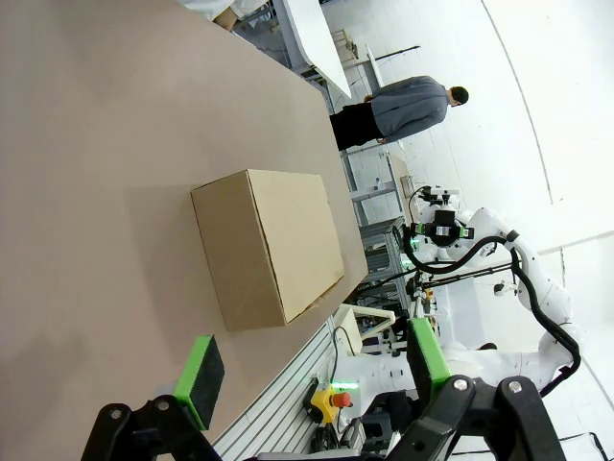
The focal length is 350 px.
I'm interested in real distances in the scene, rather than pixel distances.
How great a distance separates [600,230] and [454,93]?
8.419 feet

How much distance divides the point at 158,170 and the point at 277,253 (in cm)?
17.0

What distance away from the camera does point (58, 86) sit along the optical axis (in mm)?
240

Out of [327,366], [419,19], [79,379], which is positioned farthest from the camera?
[419,19]

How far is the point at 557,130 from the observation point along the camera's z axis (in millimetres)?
3214

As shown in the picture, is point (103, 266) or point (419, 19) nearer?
point (103, 266)

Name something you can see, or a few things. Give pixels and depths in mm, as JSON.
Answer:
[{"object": "box", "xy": [269, 246], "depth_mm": 399}]

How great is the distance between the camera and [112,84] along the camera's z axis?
0.307 m

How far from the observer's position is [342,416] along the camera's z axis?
92.0 centimetres

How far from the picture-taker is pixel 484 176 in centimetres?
369.1

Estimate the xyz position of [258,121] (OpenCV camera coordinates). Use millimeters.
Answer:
(-95, -209, 606)

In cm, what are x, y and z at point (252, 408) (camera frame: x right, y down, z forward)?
(-11.3, 34.0, 62.1)

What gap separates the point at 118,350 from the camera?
263 millimetres

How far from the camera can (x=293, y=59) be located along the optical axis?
1.019m

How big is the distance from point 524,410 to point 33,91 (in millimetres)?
376

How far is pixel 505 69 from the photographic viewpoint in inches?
132.57

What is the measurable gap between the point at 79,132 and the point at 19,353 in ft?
0.660

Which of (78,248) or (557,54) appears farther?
(557,54)
